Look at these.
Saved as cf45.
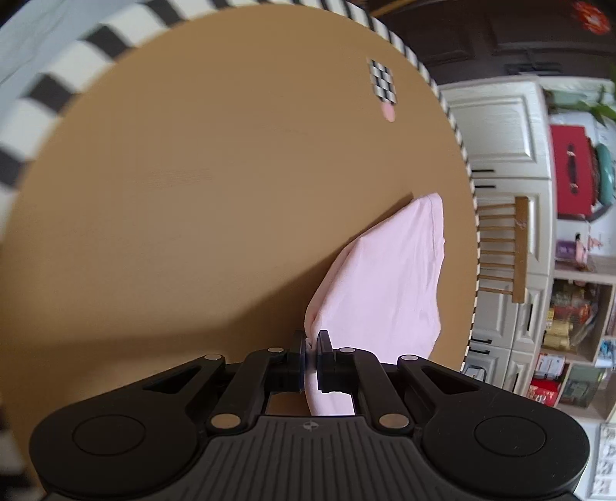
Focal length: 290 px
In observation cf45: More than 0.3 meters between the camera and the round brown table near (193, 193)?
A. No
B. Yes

A.

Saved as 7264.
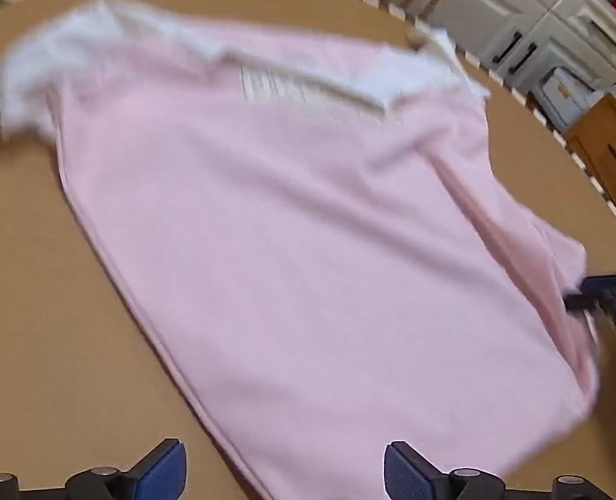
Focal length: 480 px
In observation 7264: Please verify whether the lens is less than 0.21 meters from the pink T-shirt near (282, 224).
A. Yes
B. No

B.

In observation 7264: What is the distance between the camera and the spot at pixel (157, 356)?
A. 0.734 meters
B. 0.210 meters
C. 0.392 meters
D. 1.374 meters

B.

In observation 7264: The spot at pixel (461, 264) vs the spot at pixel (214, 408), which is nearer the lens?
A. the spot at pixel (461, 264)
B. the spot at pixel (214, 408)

B.

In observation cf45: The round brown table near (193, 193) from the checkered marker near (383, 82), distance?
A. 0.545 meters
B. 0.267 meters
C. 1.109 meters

B.

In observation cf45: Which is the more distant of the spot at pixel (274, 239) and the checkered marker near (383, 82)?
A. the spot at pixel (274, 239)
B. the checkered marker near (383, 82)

B.

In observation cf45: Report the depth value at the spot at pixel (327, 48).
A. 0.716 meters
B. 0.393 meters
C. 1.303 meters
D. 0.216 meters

D.

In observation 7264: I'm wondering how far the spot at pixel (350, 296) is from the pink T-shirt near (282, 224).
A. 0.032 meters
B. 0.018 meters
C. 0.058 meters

C.

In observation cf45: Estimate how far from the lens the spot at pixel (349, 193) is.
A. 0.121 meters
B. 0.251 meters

B.

